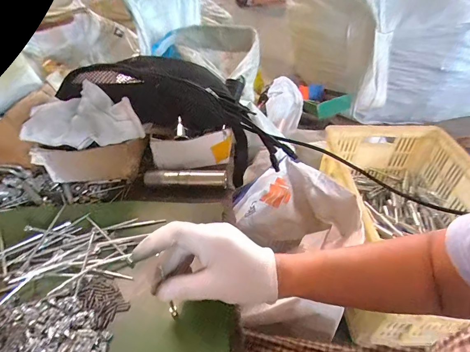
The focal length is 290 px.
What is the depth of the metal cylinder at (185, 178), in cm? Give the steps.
Edge pixels: (143, 178), (227, 178)
Physical size ≈ 12.7 cm
Size in the image = 227 - 143 = 84 px
Depth = focal length × physical size / size in the image = 290 × 12.7 / 84 = 43.8 cm
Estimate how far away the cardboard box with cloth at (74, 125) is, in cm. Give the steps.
Edge pixels: (19, 135), (145, 135)
Physical size ≈ 19.3 cm
Size in the image = 145 - 19 = 126 px
Depth = focal length × physical size / size in the image = 290 × 19.3 / 126 = 44.4 cm
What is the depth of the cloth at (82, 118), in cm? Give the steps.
Edge pixels: (19, 136), (140, 120)
Physical size ≈ 17.6 cm
Size in the image = √((140 - 19)² + (136 - 120)²) = 122 px
Depth = focal length × physical size / size in the image = 290 × 17.6 / 122 = 41.8 cm
